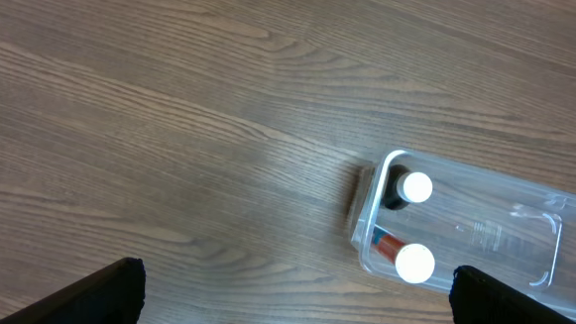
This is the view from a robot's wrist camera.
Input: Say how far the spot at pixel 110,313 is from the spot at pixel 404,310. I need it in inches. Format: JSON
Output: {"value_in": 16.4}
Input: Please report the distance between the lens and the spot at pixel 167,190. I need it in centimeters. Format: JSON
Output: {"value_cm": 40.2}
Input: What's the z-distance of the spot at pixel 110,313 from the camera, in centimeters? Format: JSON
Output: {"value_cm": 8.1}
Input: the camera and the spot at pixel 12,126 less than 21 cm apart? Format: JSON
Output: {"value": false}
